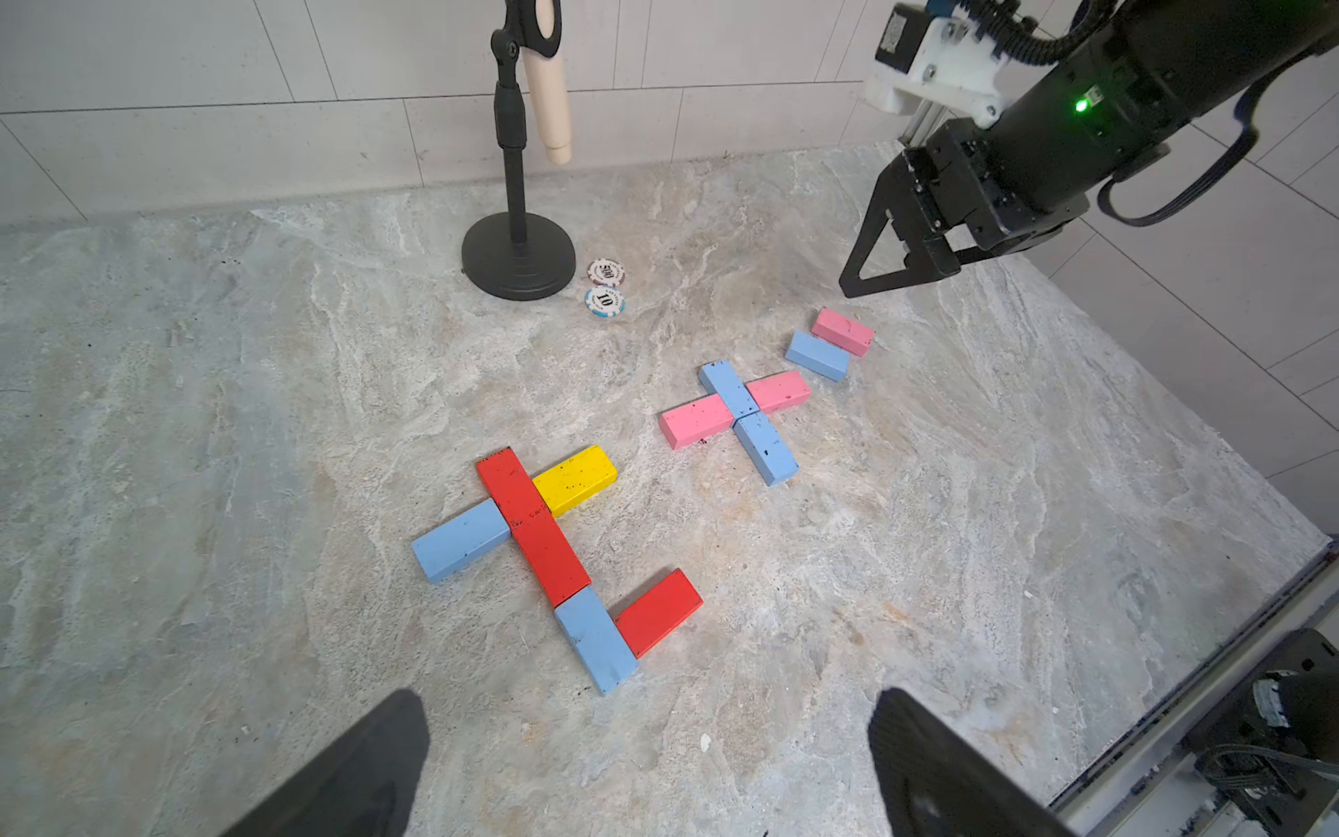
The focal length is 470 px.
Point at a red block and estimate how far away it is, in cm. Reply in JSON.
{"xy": [537, 533], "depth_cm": 33.5}
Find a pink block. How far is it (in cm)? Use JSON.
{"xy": [844, 333], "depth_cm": 49.4}
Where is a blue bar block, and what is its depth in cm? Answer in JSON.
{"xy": [755, 431], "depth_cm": 41.5}
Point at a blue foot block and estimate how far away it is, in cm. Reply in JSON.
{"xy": [593, 632], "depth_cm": 30.9}
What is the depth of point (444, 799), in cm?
26.4
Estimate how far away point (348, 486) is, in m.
0.345
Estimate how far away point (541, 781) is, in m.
0.276
